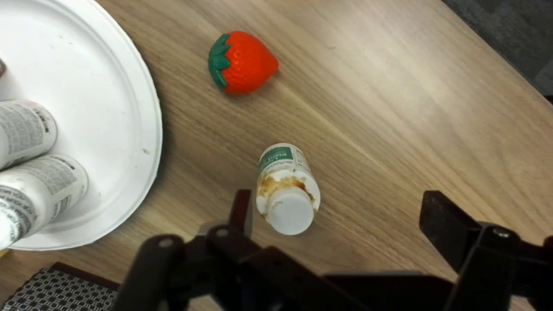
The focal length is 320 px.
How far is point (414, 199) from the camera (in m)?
0.290
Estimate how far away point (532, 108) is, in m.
0.271
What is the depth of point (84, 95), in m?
0.252
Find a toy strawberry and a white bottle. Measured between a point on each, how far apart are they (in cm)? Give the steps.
Toy strawberry: pixel (248, 63), depth: about 21.2 cm
White bottle: pixel (278, 166), depth: about 20.8 cm
Gap in the image plane: about 7.2 cm
Depth gap = 21.2 - 20.8 = 0.4 cm
Distance = sqrt(gap in the image plane^2 + depth gap^2) = sqrt(7.2^2 + 0.4^2) = 7.2 cm
